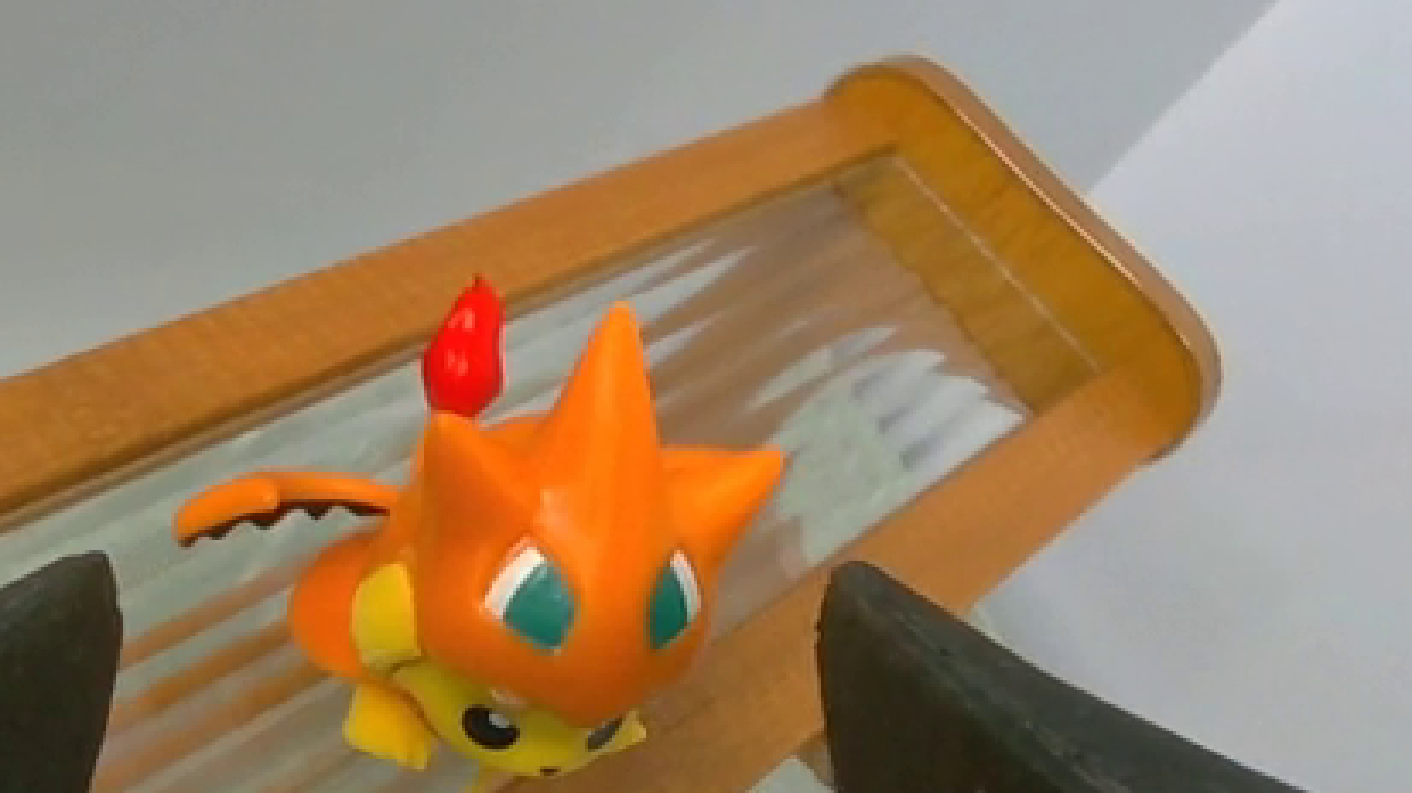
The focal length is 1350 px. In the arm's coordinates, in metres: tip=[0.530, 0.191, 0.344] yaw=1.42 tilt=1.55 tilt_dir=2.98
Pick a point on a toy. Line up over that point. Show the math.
Toy: at (521, 593)
Going straight down, the gripper lands at: (457, 591)
Gap right in the picture ≈ 0.002 m
Gap up in the picture ≈ -0.010 m
Picture right, in the arm's axes = (cos(yaw), sin(yaw)) = (cos(1.42), sin(1.42)) = (0.150, 0.989)
Picture up, in the arm's axes = (-sin(yaw), cos(yaw)) = (-0.989, 0.150)
Move = gap right * picture right + gap up * picture up = 0.002 * (0.150, 0.989) + (-0.010) * (-0.989, 0.150) = (0.010, 0.000) m
New position = tip + move = (0.530, 0.191) + (0.010, 0.000) = (0.540, 0.191) m
Length of the move = sqrt(0.010^2 + 0.000^2) = 0.010 m
Already lined up (within 0.02 m)? 0.010 < 0.02, so yes
